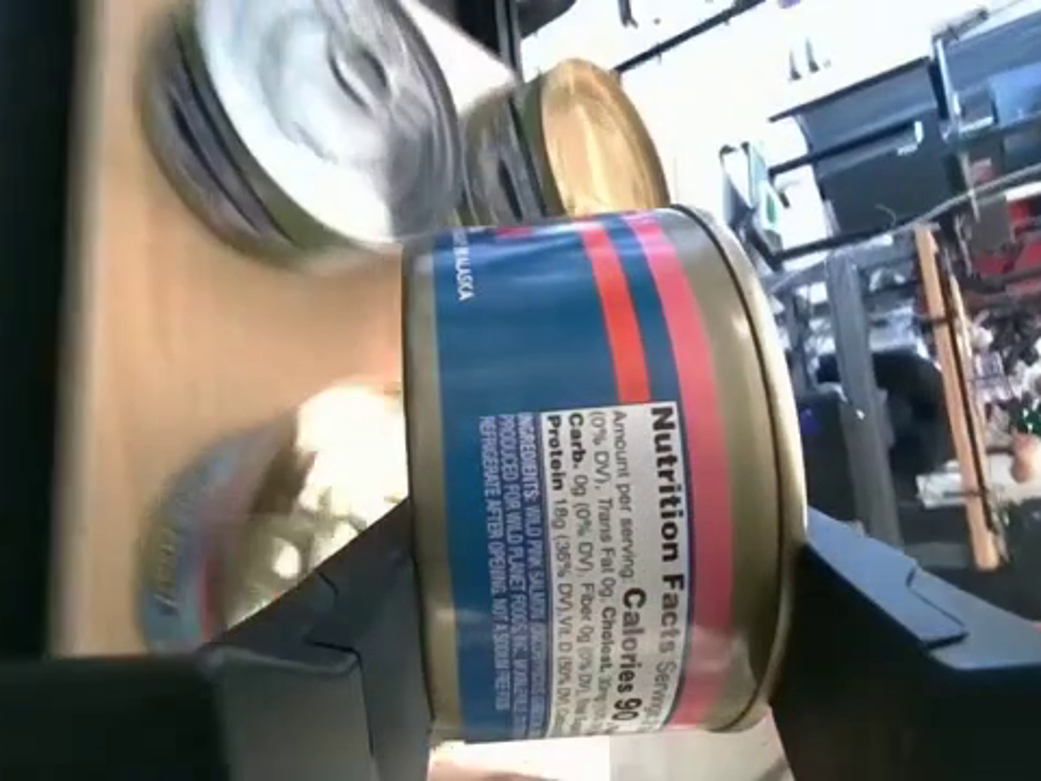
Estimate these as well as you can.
[INFO] the side label at x=575, y=391 actual length: 66 mm.
[INFO] the side label at x=575, y=391 width: 27 mm.
[INFO] the tin at x=586, y=454 depth: 79 mm.
